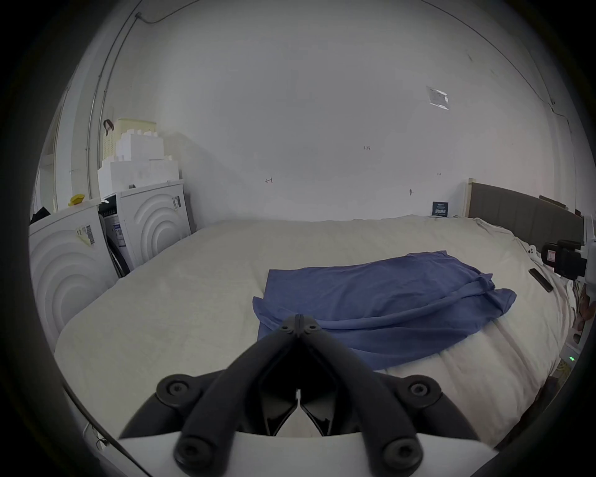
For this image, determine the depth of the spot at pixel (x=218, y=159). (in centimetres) 103.8 cm
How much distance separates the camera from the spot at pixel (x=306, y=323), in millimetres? 99 mm
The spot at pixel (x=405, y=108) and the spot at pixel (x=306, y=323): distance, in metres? 1.411 m
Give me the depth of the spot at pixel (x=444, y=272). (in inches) 16.0 in
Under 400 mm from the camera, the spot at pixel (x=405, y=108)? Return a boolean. False
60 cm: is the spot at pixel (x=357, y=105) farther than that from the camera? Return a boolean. True
